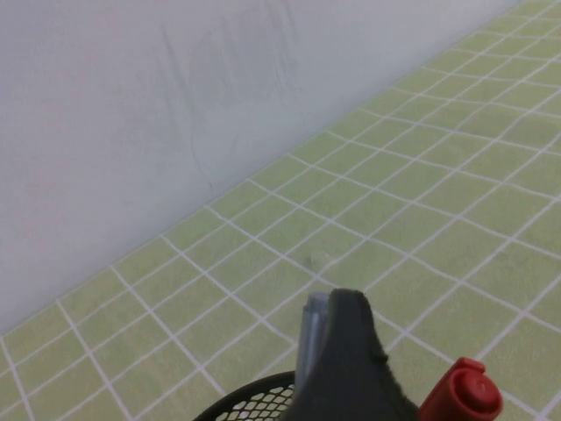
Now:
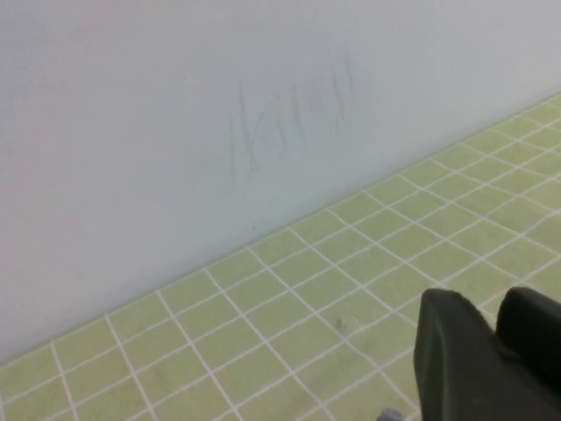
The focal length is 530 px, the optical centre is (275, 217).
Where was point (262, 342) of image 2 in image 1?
[227, 295]
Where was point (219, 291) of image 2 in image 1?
[178, 254]
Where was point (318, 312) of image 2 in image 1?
[286, 255]
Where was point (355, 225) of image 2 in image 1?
[318, 164]
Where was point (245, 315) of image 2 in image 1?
[207, 272]
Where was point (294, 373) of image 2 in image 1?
[264, 319]
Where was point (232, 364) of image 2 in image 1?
[196, 323]
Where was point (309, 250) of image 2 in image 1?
[272, 197]
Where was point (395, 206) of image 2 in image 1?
[359, 138]
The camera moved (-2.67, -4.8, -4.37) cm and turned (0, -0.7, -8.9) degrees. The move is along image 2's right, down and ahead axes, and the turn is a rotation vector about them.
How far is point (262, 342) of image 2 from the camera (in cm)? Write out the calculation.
In image 1: (227, 295)
Lens distortion: small
Corrected for the turn = (227, 295) rotated by (0, 0.7, 8.9) degrees = (222, 287)
Parallax in y = 287 - 342 = -55 px
Pixels from centre = 287 - 217 = 70 px
Depth = (focal length · move down - pixels from centre · move ahead) / parallax = (530 · (-4.8) - 70 · (-4.37)) / (-55) = (-2544 - (-305.9)) / (-55) = -2238.1 / (-55) = 40.7 cm
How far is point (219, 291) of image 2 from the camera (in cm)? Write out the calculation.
In image 1: (178, 254)
Lens distortion: small
Corrected for the turn = (178, 254) rotated by (0, 0.7, 8.9) degrees = (180, 239)
Parallax in y = 239 - 291 = -52 px
Pixels from centre = 239 - 217 = 22 px
Depth = (focal length · move down - pixels from centre · move ahead) / parallax = (530 · (-4.8) - 22 · (-4.37)) / (-52) = (-2544 - (-96.14)) / (-52) = -2447.86 / (-52) = 47.1 cm
